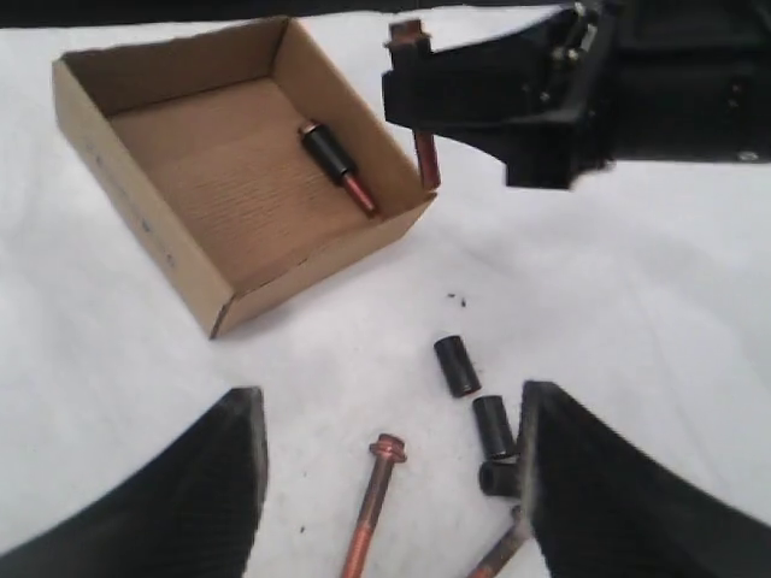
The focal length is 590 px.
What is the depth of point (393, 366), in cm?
34.2
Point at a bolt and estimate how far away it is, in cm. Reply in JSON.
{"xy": [371, 507], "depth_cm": 29.0}
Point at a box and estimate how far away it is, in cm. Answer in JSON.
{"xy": [134, 194], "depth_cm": 28.8}
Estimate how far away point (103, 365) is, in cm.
28.0
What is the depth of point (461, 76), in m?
0.255
